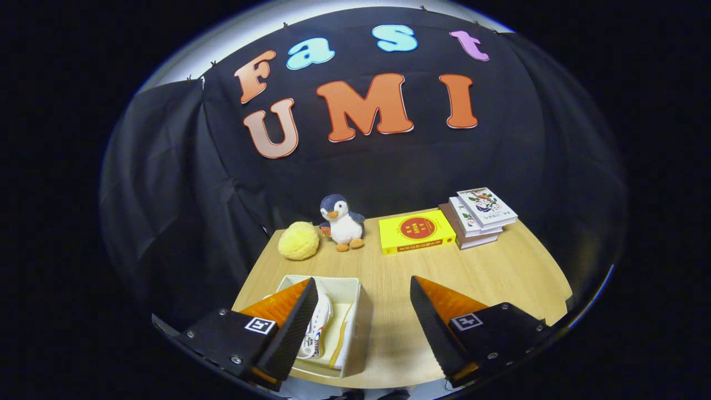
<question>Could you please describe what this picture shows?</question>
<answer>A fisheye view past two gripper fingers shows a wooden table with a plush penguin, a fluffy yellow ball, a yellow box, a stack of books and an open pale bin, in front of a black curtain with colourful letters.</answer>
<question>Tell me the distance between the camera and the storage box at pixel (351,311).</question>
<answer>27.9 cm</answer>
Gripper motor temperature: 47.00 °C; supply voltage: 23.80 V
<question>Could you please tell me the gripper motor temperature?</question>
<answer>47.00 °C</answer>
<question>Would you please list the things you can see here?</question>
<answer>Plush penguin, fluffy yellow ball, yellow box, books, open bin, table, letters, black curtain, gripper fingers.</answer>
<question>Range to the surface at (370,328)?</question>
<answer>35.7 cm</answer>
